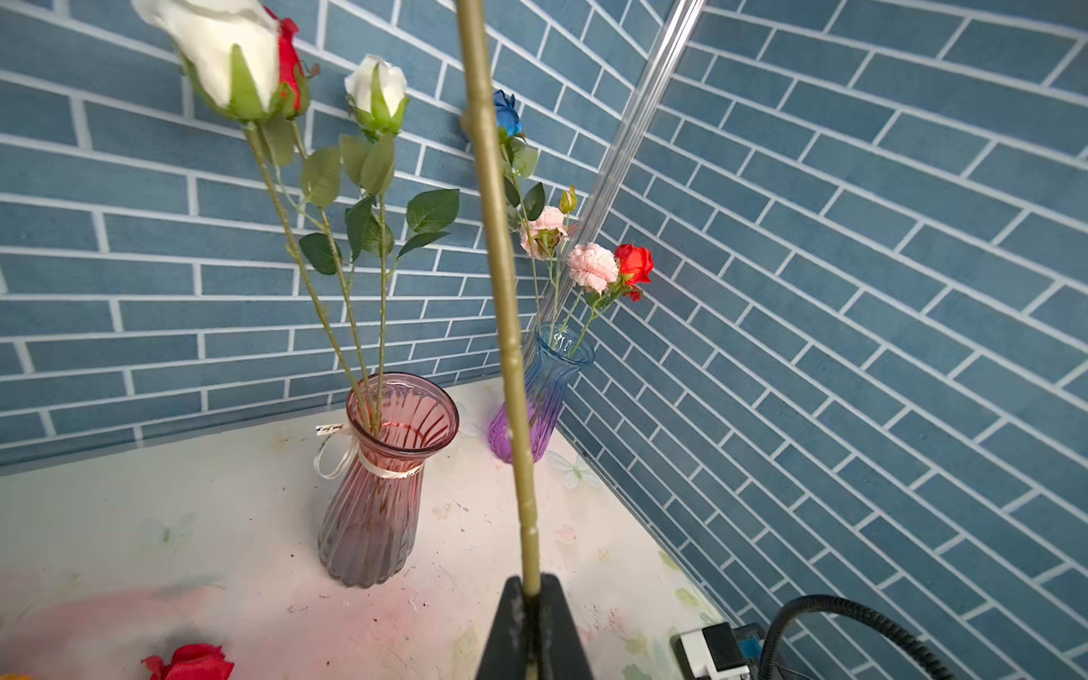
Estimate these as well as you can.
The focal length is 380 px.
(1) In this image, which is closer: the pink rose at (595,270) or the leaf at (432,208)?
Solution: That's the leaf.
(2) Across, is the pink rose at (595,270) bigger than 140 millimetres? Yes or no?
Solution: No.
